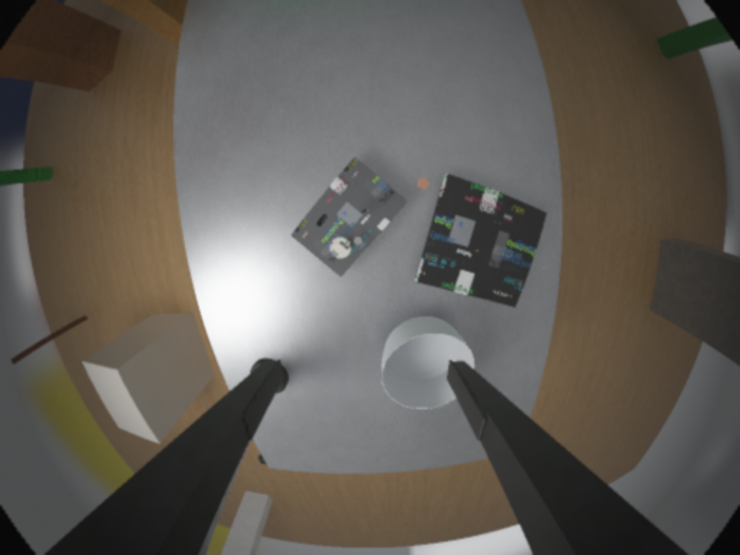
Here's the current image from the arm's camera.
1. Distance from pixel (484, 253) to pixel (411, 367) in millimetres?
275 mm.
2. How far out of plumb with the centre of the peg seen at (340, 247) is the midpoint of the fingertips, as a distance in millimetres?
55 mm.
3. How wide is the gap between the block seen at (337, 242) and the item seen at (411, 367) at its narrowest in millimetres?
143 mm.
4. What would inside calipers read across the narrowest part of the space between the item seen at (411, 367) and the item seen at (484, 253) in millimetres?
61 mm.
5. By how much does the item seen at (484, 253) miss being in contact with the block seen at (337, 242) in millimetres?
52 mm.
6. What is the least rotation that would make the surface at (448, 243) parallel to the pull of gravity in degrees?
90 deg.
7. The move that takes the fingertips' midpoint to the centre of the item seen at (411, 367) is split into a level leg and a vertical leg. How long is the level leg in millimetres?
241 mm.
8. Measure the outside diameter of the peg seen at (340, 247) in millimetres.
34 mm.
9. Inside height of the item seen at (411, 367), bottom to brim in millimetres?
82 mm.
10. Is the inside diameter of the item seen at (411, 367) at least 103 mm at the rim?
Yep.
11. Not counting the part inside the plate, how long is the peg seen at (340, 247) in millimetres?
8 mm.
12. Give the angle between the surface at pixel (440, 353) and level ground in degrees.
0 deg.
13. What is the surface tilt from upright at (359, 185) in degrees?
90 deg.
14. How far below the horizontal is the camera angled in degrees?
74 deg.
